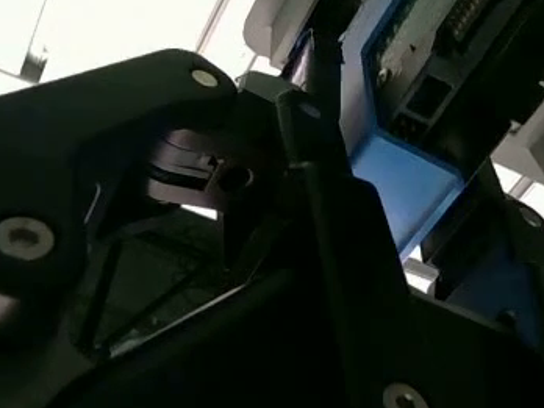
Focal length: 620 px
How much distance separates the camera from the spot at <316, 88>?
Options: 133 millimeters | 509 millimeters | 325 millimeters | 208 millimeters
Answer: 133 millimeters
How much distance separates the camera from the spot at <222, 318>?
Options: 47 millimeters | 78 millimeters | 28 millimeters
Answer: 78 millimeters
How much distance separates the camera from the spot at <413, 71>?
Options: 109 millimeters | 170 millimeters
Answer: 109 millimeters
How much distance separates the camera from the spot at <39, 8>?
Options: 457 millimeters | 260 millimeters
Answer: 260 millimeters
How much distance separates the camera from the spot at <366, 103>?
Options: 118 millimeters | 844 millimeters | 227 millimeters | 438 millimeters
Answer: 118 millimeters
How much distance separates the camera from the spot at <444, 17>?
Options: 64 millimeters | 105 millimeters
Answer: 105 millimeters
